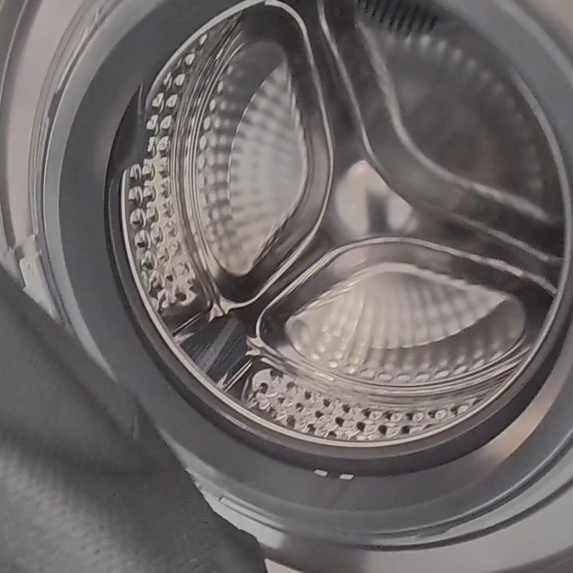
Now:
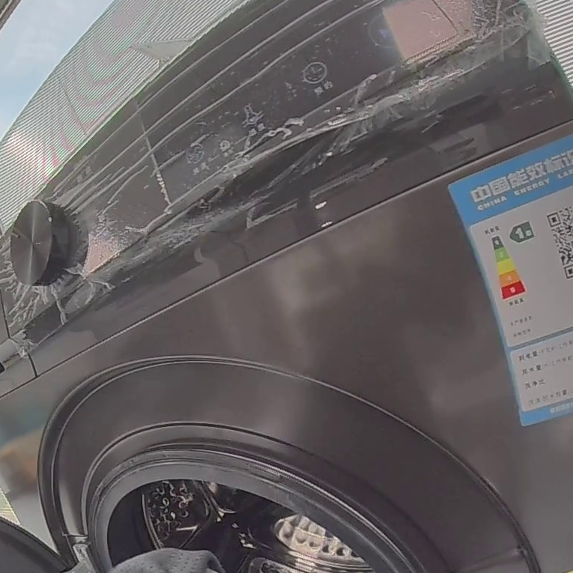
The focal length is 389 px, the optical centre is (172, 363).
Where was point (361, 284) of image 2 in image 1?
out of view
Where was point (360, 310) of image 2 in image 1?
out of view
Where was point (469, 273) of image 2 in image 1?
out of view
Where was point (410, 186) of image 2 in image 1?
out of view
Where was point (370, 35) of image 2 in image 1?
out of view
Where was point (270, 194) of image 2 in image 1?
out of view
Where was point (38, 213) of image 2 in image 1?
out of view
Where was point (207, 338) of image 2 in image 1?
out of view
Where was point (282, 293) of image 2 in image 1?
out of view
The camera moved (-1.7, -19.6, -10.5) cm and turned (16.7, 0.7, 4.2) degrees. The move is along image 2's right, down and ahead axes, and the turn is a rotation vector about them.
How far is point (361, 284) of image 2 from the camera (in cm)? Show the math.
Match in image 1: out of view, so can't triangulate
Depth by eye ≈ 16.1 cm
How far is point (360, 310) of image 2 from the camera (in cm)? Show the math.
Match in image 1: out of view, so can't triangulate
Depth by eye ≈ 16.5 cm
